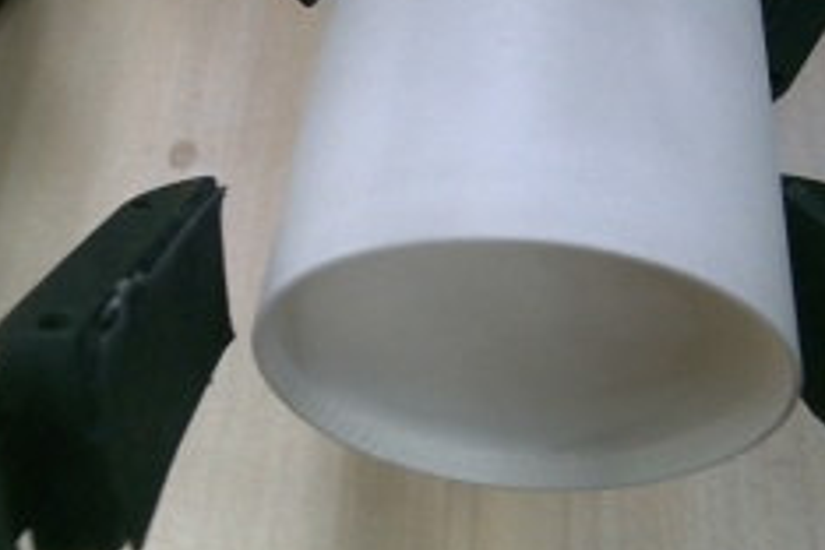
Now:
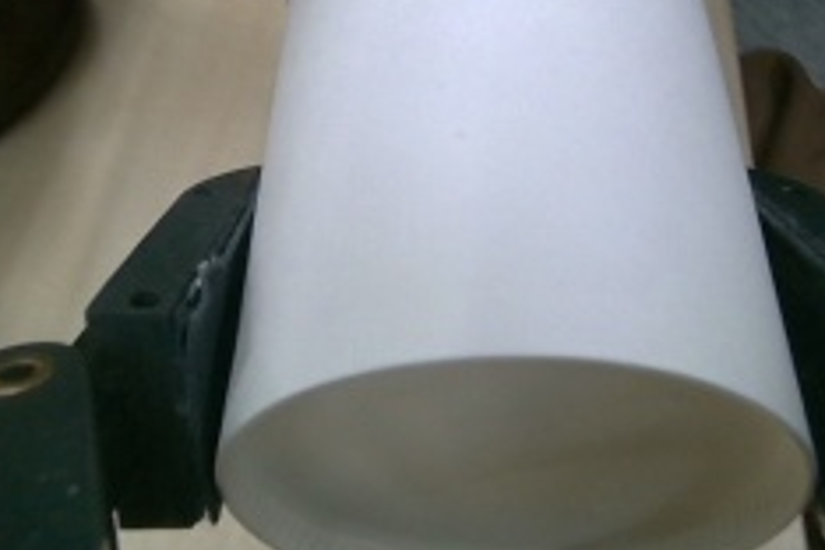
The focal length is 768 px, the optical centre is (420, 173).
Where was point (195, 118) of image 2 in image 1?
[178, 5]
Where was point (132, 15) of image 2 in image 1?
out of view
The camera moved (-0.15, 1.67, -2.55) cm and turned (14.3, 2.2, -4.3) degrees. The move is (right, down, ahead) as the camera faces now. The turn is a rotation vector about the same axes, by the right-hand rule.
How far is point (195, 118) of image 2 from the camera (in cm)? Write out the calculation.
In image 1: (178, 5)
Lens distortion: small
Without the rotation = (178, 5) rotated by (-14.3, -2.2, 4.3) degrees = (158, 180)
Disparity in y = 180 - 118 = 62 px
Pixels from centre = 180 - 173 = 7 px
Depth = (focal length * move down - pixels from centre * move ahead) / disparity = (768 * 1.67 - 7 * (-2.55)) / 62 = (1282.56 - (-17.85)) / 62 = 1300.41 / 62 = 21.0 cm
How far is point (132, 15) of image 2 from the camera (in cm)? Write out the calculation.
In image 1: out of view, so can't triangulate
Estimated depth ~ 22.9 cm
